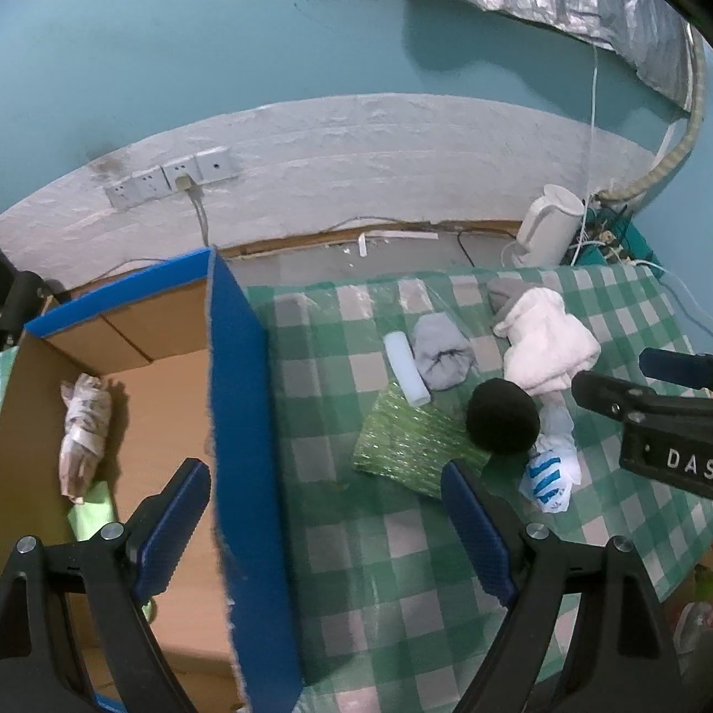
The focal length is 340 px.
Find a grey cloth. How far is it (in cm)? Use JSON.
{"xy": [442, 352], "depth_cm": 25.8}
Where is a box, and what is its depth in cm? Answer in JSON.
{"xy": [175, 335], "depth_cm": 28.0}
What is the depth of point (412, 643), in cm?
18.1
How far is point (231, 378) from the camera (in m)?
0.182
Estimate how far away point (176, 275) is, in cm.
21.6
